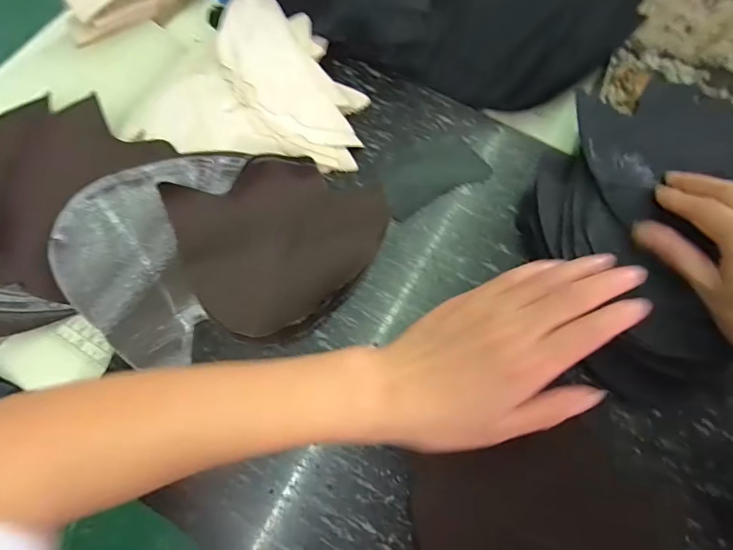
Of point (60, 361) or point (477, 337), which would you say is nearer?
point (477, 337)

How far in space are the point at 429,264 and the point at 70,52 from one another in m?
0.381

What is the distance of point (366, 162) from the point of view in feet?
1.198

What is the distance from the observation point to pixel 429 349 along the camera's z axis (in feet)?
0.757

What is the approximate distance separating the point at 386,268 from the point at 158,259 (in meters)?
0.177

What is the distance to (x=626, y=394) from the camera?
30.2cm

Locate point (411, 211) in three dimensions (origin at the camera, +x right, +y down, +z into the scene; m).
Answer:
(0.037, -0.053, 0.350)

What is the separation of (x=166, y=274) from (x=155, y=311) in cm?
3.0

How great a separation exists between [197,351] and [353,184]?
180 mm

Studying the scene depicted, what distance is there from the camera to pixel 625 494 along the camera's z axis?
0.927 feet

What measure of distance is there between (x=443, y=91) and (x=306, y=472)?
337mm

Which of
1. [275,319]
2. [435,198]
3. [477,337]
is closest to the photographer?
[477,337]

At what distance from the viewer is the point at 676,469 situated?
28.8 cm

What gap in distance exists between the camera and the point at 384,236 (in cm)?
33.9

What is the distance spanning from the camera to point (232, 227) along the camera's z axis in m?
0.334

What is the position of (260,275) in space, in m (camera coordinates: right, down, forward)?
(-0.082, 0.000, 0.327)

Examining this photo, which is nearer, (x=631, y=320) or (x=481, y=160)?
(x=631, y=320)

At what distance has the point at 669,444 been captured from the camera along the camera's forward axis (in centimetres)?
29.1

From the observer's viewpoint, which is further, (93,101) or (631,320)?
(93,101)

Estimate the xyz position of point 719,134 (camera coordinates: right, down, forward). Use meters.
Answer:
(0.284, -0.113, 0.338)

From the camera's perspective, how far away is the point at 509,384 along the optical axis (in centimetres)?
21.4

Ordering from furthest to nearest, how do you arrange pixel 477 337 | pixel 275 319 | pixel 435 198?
pixel 435 198, pixel 275 319, pixel 477 337

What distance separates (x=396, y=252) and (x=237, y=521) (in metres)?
0.218
